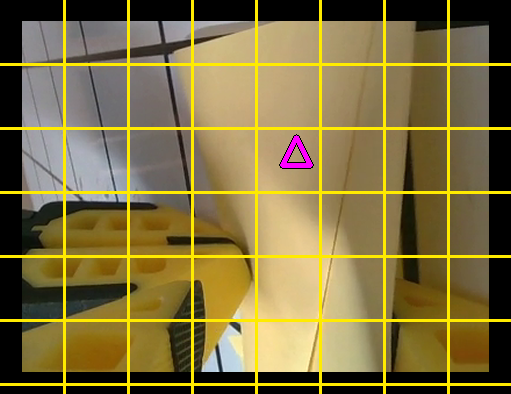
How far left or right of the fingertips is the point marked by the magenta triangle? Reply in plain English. 0.4 centimeters right, roughly.
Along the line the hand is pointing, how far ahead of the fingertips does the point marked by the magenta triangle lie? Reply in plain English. Close to 2.7 centimeters.
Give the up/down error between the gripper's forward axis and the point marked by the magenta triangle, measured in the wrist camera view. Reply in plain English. 2.0 centimeters up relative to the gripper axis.
